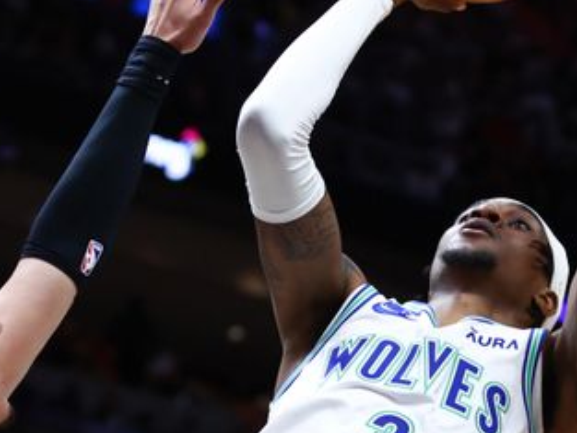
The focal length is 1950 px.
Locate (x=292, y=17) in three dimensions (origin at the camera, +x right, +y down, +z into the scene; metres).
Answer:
(0.04, -2.07, 20.43)

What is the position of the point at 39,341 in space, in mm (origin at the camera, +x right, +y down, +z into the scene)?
(-455, 229, 3562)

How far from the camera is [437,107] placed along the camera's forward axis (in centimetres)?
2062

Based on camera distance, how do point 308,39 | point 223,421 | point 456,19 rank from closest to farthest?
point 308,39 → point 223,421 → point 456,19

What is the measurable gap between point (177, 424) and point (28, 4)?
165 inches

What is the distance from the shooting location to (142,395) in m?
18.2

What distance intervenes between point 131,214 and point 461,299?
52.8 ft

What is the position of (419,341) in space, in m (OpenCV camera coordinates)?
(0.28, 0.27, 4.21)

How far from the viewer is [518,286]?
4.53 meters

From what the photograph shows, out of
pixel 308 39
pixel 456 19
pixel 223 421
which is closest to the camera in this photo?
pixel 308 39

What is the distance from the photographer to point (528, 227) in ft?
15.0

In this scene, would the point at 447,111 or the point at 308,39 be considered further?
the point at 447,111

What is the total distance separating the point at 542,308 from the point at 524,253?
14 centimetres

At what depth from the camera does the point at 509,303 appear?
4514 millimetres

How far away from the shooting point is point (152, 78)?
12.5 ft

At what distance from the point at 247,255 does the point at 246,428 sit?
2.78 meters

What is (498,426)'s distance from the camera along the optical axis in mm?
4056

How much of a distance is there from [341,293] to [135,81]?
2.93 ft

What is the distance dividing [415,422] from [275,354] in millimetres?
18451

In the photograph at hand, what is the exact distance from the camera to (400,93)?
2022 centimetres

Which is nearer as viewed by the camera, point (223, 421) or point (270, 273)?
point (270, 273)

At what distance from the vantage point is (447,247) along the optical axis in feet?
15.0
